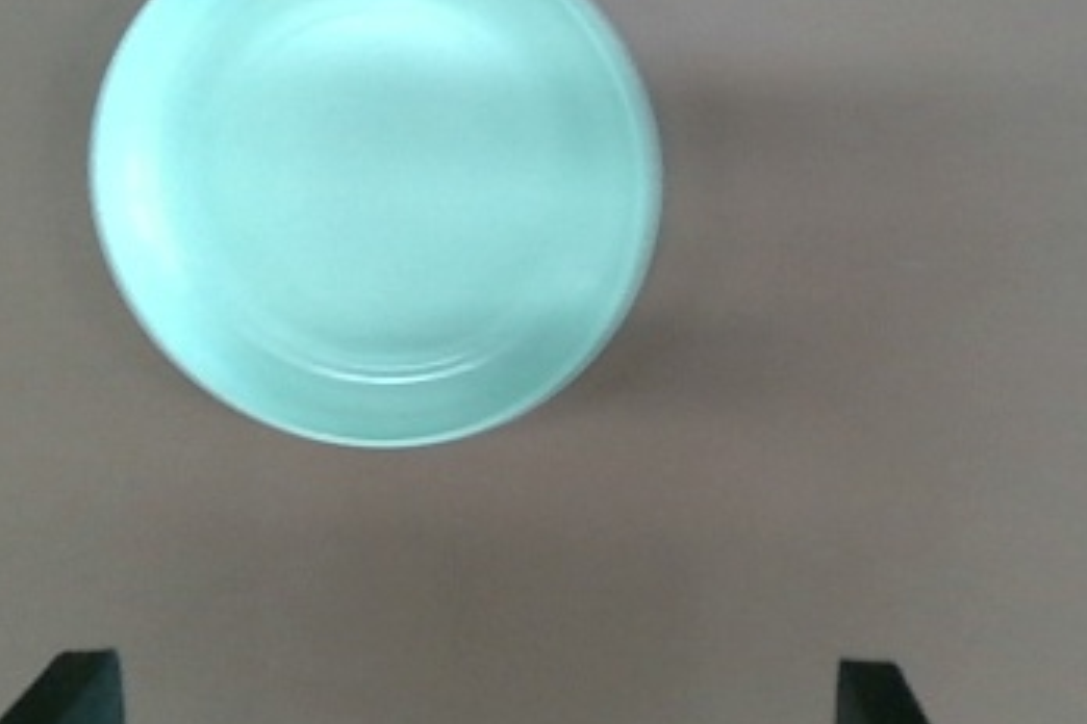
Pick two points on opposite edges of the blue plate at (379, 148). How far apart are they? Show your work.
True size ≈ 19.9 cm
Edges: (92, 173), (657, 173)
Apparent size = 657 - 92 = 565 px
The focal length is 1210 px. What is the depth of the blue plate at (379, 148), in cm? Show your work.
Depth = focal length * true size / apparent size = 1210 * 19.9 / 565 = 42.6 cm
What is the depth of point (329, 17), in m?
0.432
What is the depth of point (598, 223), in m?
0.443
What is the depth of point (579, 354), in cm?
44.2
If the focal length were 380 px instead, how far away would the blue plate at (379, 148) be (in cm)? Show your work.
Depth = focal length * true size / apparent size = 380 * 19.9 / 565 = 13.4 cm
